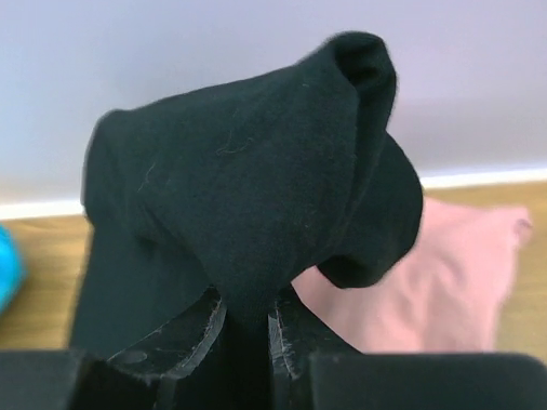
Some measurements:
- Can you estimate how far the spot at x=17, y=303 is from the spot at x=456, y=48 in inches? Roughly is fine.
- About 17 in, straight-line.
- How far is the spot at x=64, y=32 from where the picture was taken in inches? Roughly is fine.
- The depth is 10 in.
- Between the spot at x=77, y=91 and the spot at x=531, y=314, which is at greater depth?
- The spot at x=531, y=314, I'd say.
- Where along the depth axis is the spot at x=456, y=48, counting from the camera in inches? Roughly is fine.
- Roughly 10 in.
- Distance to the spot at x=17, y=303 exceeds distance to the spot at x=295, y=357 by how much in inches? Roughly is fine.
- Roughly 14 in farther from the camera.
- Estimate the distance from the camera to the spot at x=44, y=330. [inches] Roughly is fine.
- Looks like 16 in.
